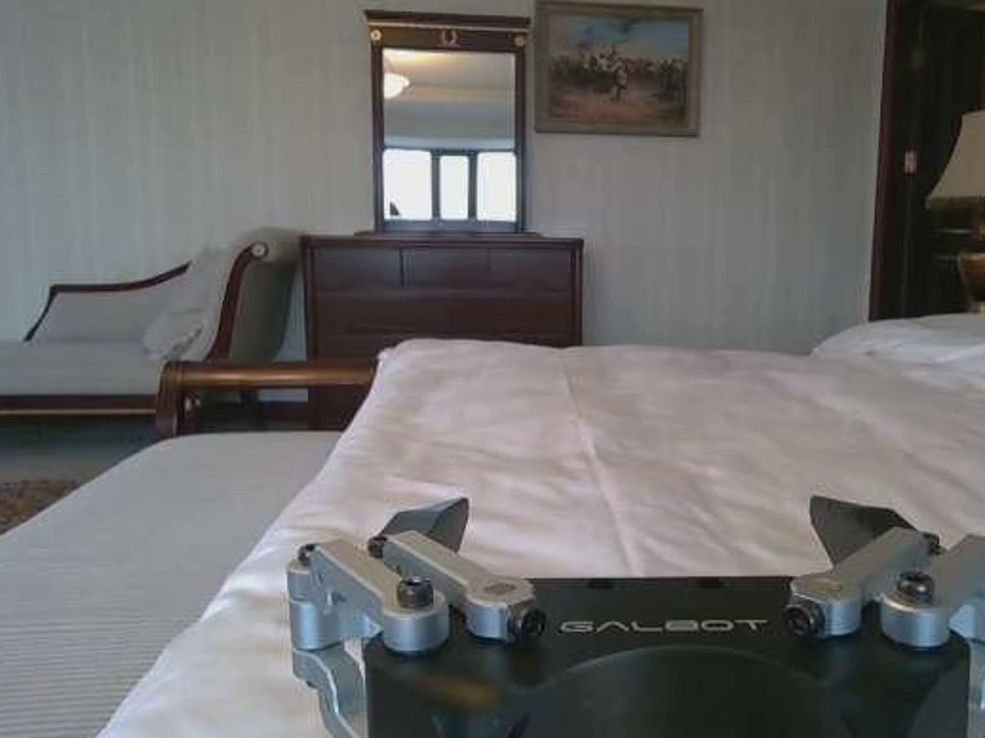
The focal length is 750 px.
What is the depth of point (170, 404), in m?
1.59
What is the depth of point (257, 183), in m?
3.41
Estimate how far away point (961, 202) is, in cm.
253.7
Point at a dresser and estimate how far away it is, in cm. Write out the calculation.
Pixel: (379, 291)
Edges: (304, 298), (581, 288)
Size in pixels = sqrt((581 - 304)^2 + (298 - 288)^2) = 277 px
True size: about 113.4 cm
Depth = focal length * true size / size in pixels = 750 * 113.4 / 277 = 307.0 cm
